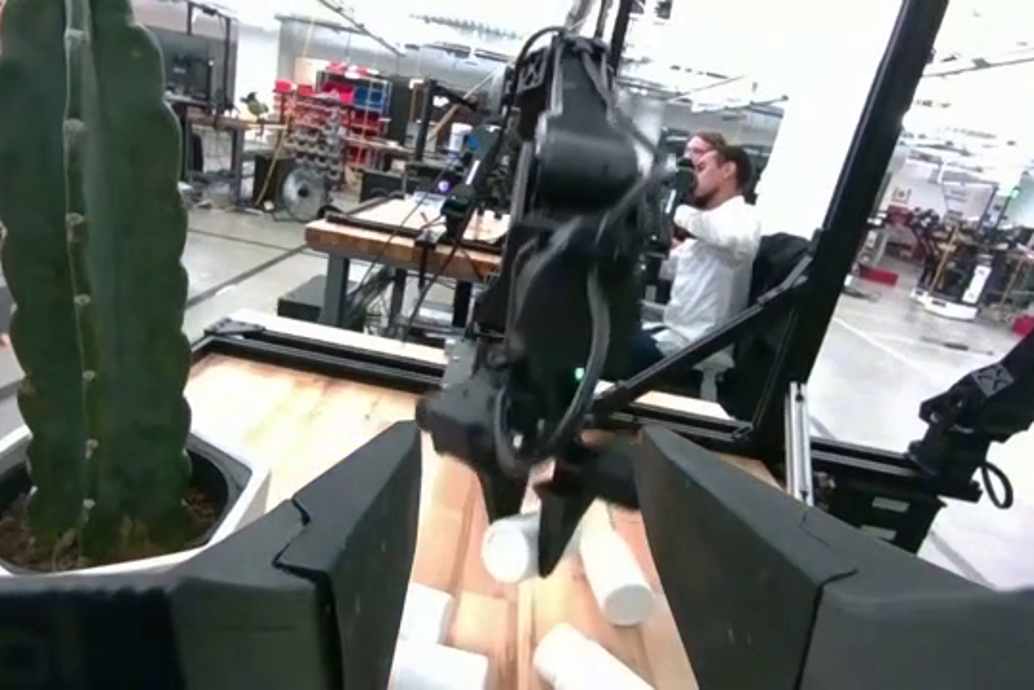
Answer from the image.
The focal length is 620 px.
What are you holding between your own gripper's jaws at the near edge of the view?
Nothing, the jaws are open.
In the real world, how wide is the bottle at (516, 549)? (in cm) Tell me briefly.
I'd estimate 3.5 centimeters.
The bottle at (516, 549) is how far from the camera? (in cm) Tell me briefly.
I'd say 39.8 centimeters.
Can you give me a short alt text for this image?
A black robot arm reaches down to white cylindrical objects on a wooden table, with a potted cactus to the left and a workshop behind.
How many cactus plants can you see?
One
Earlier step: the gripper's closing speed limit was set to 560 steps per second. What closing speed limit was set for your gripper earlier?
560 steps per second
